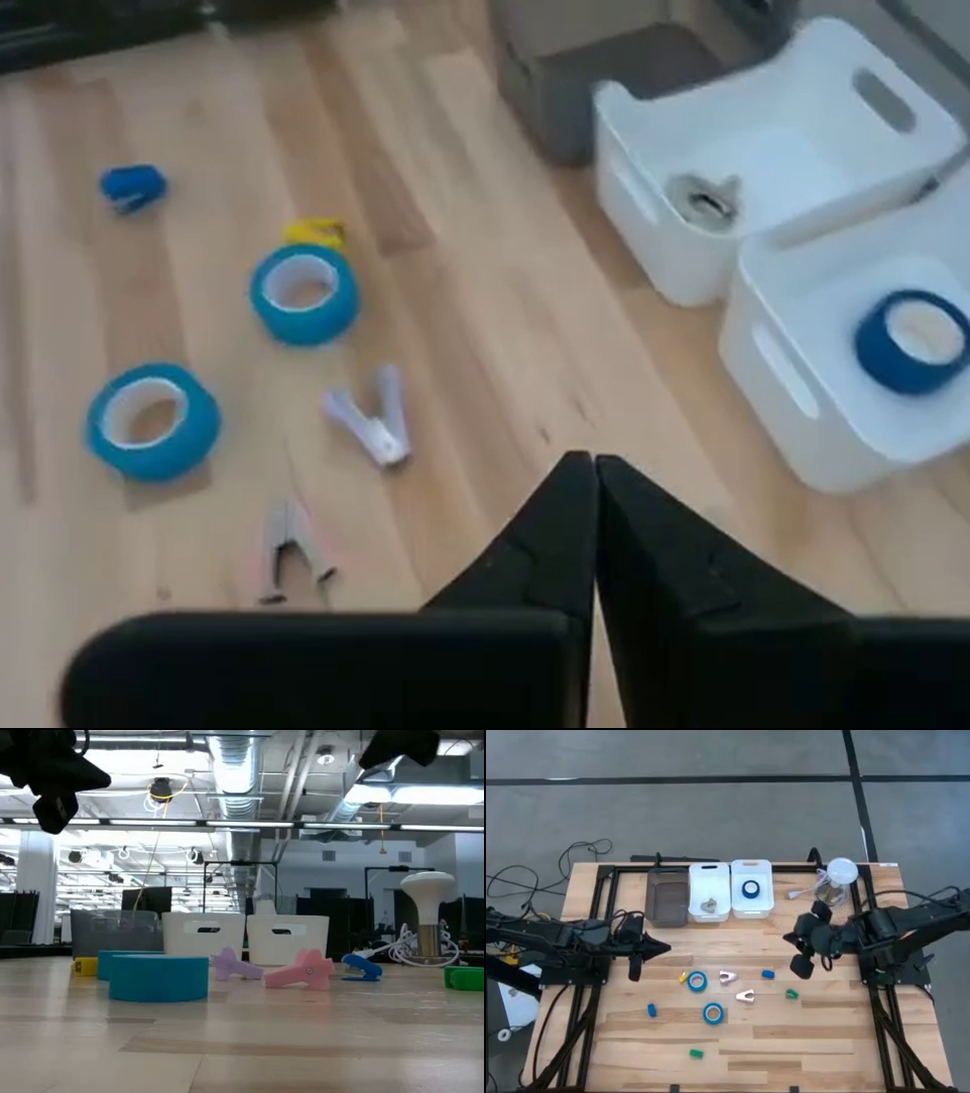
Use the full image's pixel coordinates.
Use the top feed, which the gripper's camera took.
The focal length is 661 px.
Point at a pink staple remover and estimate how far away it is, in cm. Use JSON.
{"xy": [295, 537], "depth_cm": 33.4}
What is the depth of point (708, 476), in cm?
37.0
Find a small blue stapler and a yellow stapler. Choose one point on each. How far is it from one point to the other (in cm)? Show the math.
Small blue stapler: pixel (134, 190), depth ≈ 44.3 cm
Yellow stapler: pixel (316, 231), depth ≈ 43.0 cm
Difference across the image ≈ 13.3 cm
Depth difference = 44.3 − 43.0 = 1.3 cm
Straight-line distance = √(difference across the image² + depth difference²) = √(13.3² + 1.3²) = 13.4 cm
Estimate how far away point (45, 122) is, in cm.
49.1
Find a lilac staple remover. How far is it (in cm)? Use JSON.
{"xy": [370, 423], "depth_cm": 36.4}
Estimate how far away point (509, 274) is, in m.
0.434
